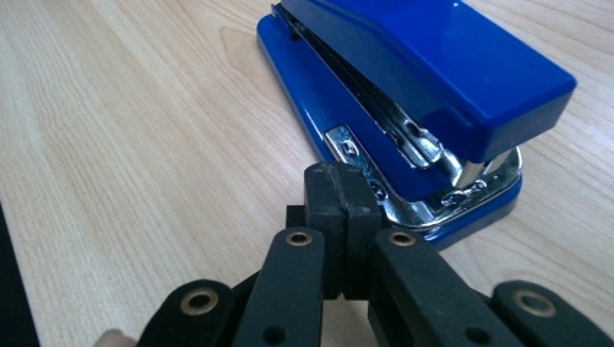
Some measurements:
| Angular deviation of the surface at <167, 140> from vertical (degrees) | 90 |
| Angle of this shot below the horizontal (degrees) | 59 |
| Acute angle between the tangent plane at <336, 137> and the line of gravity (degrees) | 80 |
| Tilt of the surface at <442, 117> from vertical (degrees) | 4 |
